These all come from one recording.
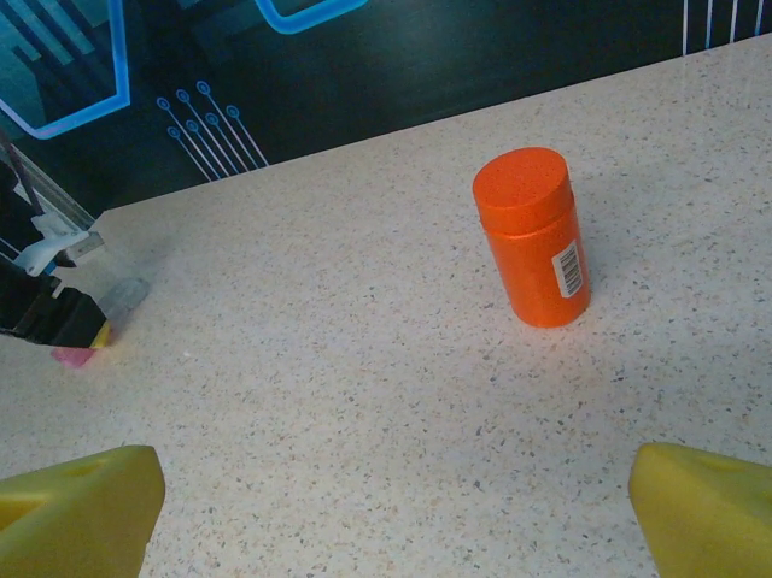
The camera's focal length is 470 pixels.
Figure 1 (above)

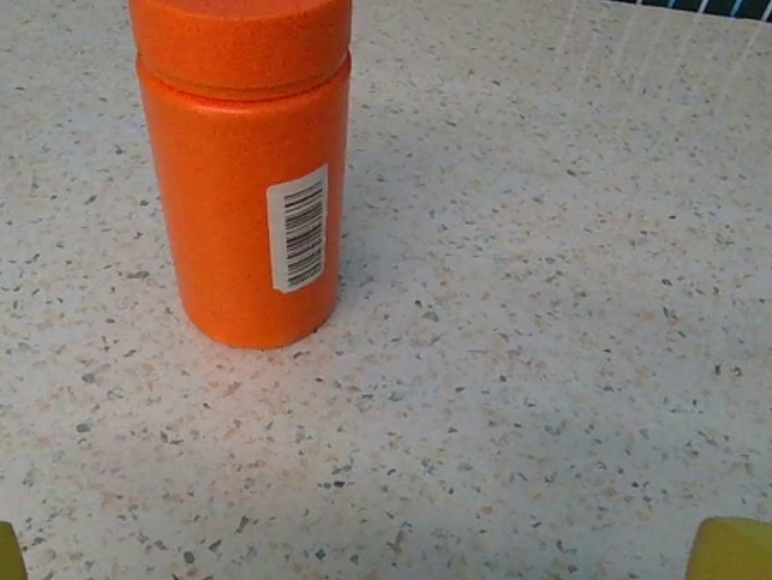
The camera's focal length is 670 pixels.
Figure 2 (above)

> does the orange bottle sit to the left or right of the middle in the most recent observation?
Left
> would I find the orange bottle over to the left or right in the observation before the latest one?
Right
